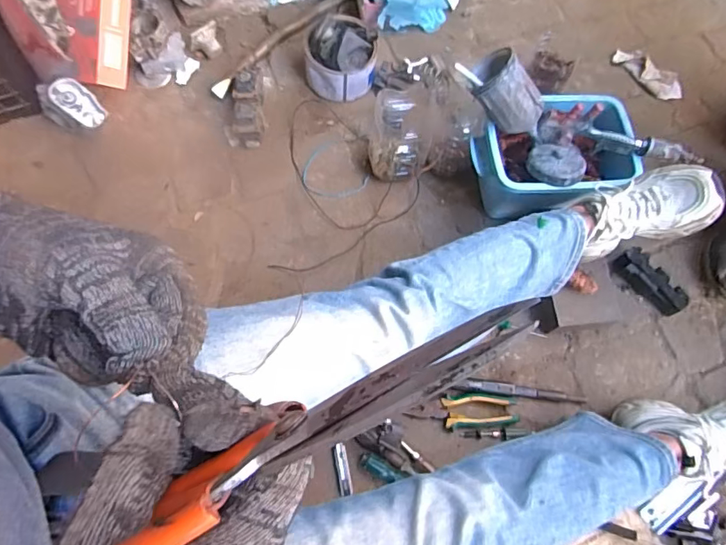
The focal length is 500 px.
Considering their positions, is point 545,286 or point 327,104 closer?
point 545,286

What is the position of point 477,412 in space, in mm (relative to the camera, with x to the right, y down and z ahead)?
(186, 229, 822)

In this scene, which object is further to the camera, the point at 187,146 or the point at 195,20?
the point at 195,20

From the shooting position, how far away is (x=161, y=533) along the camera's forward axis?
14.3 cm

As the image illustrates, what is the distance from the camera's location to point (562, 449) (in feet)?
2.25

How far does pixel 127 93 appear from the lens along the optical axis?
1085 millimetres

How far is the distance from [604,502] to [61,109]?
3.706ft

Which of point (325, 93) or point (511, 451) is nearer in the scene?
point (511, 451)

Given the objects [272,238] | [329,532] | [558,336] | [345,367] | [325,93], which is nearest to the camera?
[329,532]

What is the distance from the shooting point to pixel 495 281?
2.300ft

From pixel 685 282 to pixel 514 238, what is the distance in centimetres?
41.6

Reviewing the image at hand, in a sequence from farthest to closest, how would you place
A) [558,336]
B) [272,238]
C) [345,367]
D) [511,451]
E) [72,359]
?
[272,238]
[558,336]
[511,451]
[345,367]
[72,359]

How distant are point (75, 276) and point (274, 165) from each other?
82.9 centimetres

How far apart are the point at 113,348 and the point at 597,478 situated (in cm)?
62.4

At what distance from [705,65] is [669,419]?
2.663 feet

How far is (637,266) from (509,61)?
0.42 metres

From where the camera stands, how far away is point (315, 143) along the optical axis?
103.3 centimetres

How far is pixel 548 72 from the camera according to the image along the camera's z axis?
97.5 cm

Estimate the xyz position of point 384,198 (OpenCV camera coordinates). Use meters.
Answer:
(0.043, -0.146, 0.991)

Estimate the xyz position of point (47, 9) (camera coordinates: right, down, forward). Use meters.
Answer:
(-0.593, -0.493, 0.945)

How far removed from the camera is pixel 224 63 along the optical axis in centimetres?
112.9

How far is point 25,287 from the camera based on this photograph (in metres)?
0.23

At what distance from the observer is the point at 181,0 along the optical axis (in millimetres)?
1127
